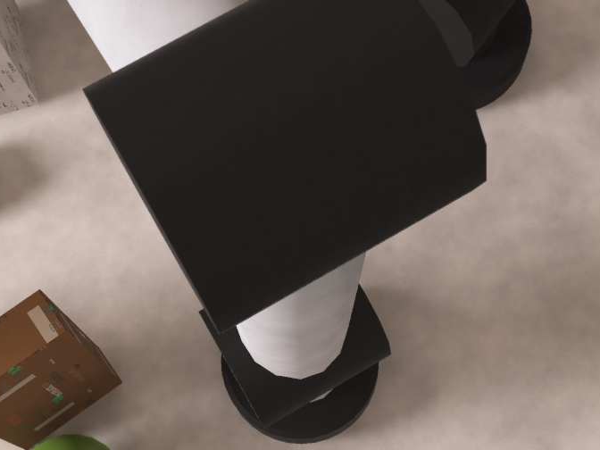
The vector from the surface at (8, 392) to the surface at (255, 209) has a length of 43.7 cm.
The offset in depth of the surface at (40, 392) relative to the surface at (255, 209) is 42.2 cm.
The surface at (13, 12) is at a depth of 90.9 cm.
Of the surface at (8, 392) and the surface at (562, 82), the camera is farther from the surface at (562, 82).
The range from the camera to the surface at (164, 446) is 80.9 cm.
The camera sees the surface at (584, 353) at a depth of 81.9 cm.
